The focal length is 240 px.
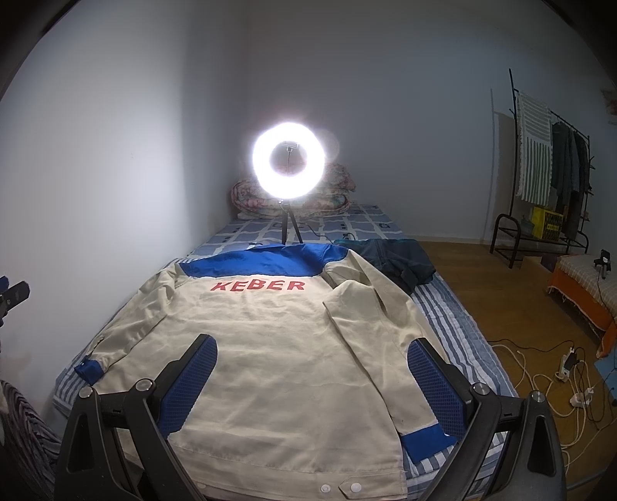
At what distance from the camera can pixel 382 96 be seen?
1.410 metres

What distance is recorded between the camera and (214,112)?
1108 millimetres

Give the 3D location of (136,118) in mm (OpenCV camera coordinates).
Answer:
(-606, -515, 543)

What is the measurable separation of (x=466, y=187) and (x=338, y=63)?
1.462m

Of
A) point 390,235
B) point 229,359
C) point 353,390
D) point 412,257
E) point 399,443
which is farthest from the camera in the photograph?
point 390,235

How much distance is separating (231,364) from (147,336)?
0.239 meters

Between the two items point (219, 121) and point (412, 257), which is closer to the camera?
point (412, 257)

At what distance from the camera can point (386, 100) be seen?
4.655 feet

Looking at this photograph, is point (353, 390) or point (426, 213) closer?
point (353, 390)

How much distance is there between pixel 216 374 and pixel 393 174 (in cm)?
177.9

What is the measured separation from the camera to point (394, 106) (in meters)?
1.436

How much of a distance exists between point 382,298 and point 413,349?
1.266ft

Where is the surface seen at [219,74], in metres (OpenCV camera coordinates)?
(-0.570, -1.220, 1.067)

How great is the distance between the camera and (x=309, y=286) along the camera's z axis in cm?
59.0

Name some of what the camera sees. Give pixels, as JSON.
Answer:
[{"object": "clothes rack", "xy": [512, 160]}]

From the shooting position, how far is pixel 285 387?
326 mm

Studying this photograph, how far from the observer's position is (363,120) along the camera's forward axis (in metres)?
1.505

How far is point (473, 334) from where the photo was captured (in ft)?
1.243
